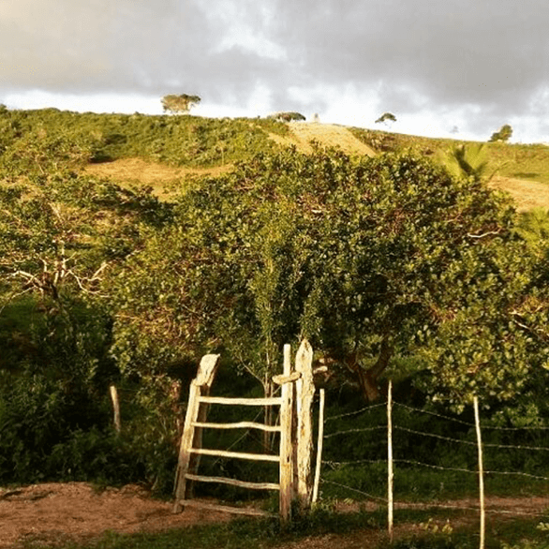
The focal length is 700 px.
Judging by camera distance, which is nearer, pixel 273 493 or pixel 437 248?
pixel 273 493

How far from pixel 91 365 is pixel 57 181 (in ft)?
21.9

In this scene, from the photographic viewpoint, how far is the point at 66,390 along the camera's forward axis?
15.7m

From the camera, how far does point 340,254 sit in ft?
47.8

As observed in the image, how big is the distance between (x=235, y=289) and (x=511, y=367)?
5.94 meters

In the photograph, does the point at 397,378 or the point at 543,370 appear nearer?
the point at 543,370

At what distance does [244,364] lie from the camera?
15.5 metres

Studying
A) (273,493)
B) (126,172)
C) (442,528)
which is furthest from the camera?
(126,172)

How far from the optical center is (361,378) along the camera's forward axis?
17.9 metres

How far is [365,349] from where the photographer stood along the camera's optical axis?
17.2m

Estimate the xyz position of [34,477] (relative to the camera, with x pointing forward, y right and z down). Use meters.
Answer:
(13.67, -4.54, 3.83)

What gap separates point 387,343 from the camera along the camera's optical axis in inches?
641

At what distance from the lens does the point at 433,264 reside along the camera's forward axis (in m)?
15.3

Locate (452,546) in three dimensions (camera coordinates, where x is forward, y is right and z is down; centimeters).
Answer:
(916, 230, 352)

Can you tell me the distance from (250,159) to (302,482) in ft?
33.3

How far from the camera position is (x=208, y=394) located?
12.5 m

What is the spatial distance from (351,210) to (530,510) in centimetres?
720

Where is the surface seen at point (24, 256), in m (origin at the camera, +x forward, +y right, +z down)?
(20.45, -7.13, -0.53)

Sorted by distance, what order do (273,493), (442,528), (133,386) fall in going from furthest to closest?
(133,386) > (273,493) > (442,528)

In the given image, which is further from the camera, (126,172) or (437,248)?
(126,172)

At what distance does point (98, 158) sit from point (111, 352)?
1935 inches

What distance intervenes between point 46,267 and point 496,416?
1345cm

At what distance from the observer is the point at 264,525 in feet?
34.7
